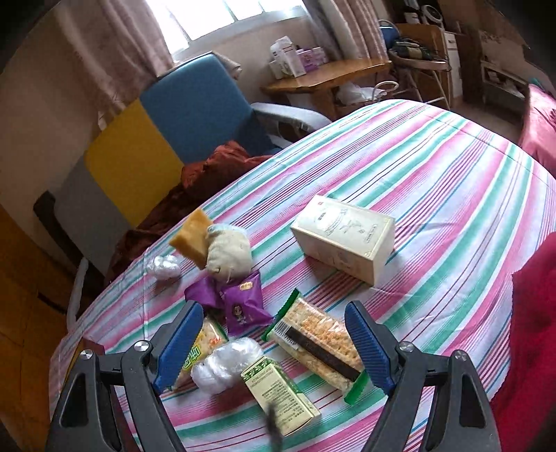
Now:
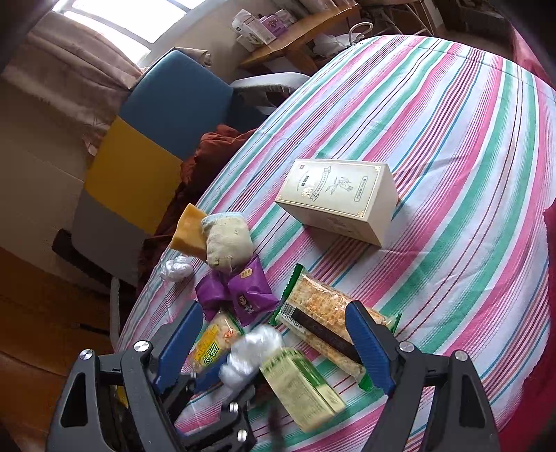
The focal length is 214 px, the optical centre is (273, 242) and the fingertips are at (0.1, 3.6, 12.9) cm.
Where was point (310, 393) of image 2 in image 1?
[292, 398]
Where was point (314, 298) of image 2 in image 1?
[310, 320]
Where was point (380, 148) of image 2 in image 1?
[385, 203]
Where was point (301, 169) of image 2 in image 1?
[319, 205]
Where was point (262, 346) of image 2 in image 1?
[245, 357]
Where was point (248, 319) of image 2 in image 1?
[238, 329]
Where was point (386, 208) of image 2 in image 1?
[384, 254]
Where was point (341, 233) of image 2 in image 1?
[339, 268]
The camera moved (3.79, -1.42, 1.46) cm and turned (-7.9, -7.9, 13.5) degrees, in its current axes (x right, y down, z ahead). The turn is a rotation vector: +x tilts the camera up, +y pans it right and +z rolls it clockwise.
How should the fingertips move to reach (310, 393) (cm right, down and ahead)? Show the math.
Same point in image 1: (292, 398)
Lens distortion: too large to triangulate
Depth ≈ 12.5 cm
Right of the camera ≈ 2.7 cm
Down from the camera ≈ 10.9 cm
From the fingertips = (right, down, depth) - fingertips = (2.7, 10.9, 12.5) - (0.1, 3.6, 12.9) = (2.6, 7.3, -0.4) cm
Would the fingertips close on that exact spot? no
